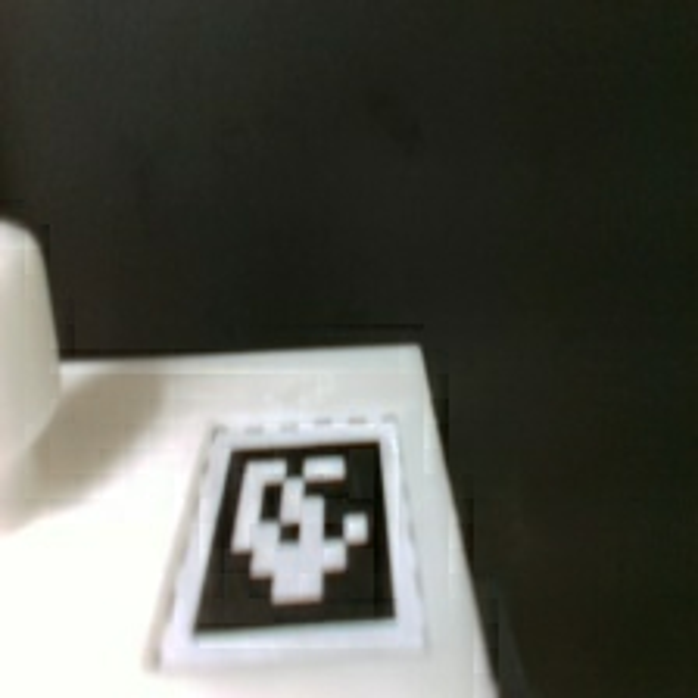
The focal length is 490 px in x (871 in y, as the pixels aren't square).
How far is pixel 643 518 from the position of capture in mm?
158

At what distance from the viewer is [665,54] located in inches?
5.02

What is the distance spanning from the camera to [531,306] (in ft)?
0.459

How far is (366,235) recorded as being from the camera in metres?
0.132

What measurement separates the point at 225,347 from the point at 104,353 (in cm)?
3.2

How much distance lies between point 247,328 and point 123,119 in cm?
4.2

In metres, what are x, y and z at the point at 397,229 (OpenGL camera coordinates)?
(0.012, 0.017, -0.132)

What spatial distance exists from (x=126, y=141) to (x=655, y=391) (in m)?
0.154

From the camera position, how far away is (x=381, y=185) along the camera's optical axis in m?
0.130

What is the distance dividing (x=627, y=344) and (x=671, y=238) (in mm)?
20

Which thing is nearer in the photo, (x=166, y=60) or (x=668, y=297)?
(x=166, y=60)

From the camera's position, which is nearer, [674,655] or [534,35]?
[534,35]

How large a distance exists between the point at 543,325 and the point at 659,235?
0.034 m

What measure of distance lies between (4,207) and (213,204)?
0.170 feet

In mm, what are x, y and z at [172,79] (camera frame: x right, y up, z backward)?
(-44, 36, -121)

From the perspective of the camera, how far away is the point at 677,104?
131mm

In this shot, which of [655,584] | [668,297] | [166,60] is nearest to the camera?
[166,60]

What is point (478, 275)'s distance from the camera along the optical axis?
0.137 metres

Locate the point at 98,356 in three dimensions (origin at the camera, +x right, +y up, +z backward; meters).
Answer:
(-0.069, -0.002, -0.134)

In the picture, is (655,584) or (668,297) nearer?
(668,297)

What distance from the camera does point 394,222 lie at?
13.2 cm

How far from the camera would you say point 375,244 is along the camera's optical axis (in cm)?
13.3

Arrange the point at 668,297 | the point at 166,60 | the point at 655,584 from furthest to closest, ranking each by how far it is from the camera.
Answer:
the point at 655,584, the point at 668,297, the point at 166,60
